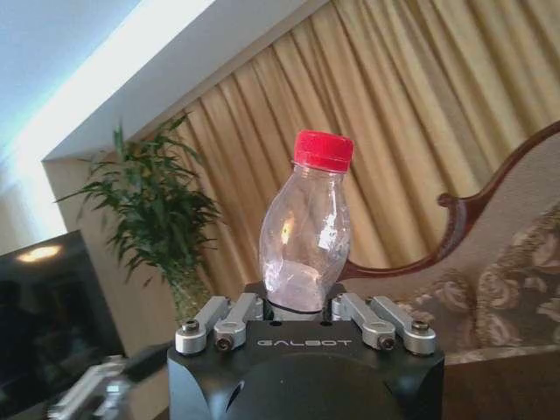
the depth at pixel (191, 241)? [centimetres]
212.1 centimetres
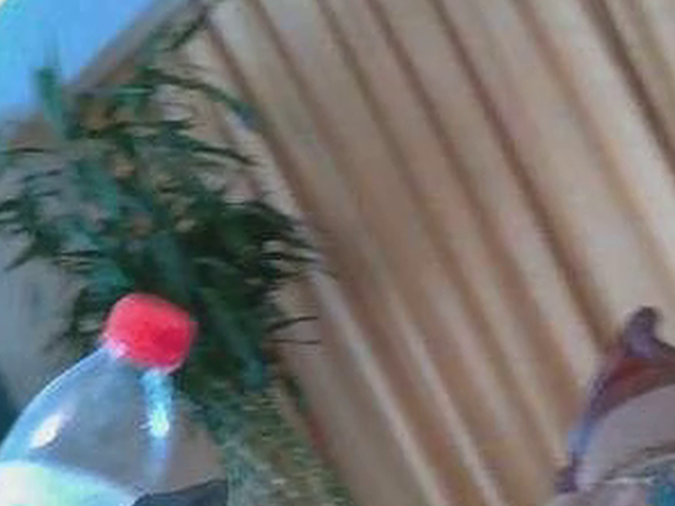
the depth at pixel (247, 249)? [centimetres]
219.1 centimetres
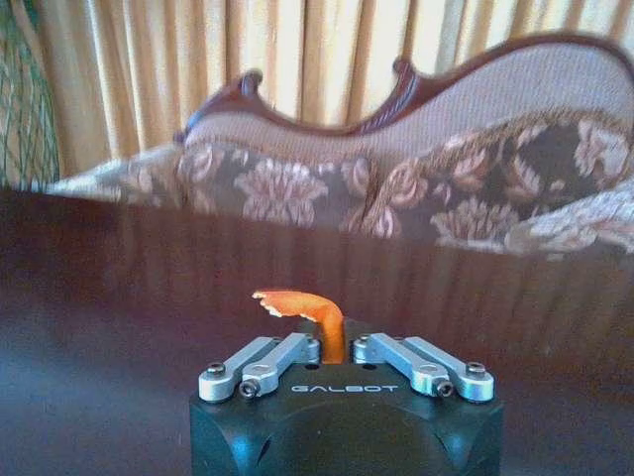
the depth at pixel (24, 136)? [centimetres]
171.1 centimetres
